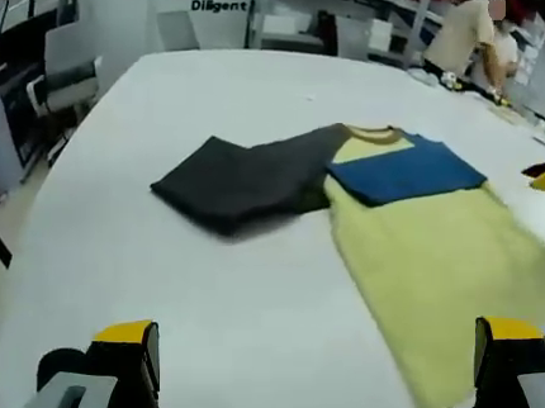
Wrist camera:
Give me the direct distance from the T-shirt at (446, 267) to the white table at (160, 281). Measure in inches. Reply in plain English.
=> A string stretched from the T-shirt at (446, 267) to the white table at (160, 281) would measure 11.2 inches.
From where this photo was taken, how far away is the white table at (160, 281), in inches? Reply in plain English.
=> As far as I can tell, the white table at (160, 281) is 8.4 inches from the camera.
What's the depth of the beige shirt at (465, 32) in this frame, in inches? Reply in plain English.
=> In this image, the depth of the beige shirt at (465, 32) is roughly 45.4 inches.
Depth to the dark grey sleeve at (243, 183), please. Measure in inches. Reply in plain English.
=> Along the camera's viewing axis, the dark grey sleeve at (243, 183) is 11.9 inches out.
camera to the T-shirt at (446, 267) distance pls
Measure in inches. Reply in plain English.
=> In camera coordinates, the T-shirt at (446, 267) has a depth of 9.4 inches.
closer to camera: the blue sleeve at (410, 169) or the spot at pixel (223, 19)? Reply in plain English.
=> Between the blue sleeve at (410, 169) and the spot at pixel (223, 19), the one that comes first in depth is the blue sleeve at (410, 169).
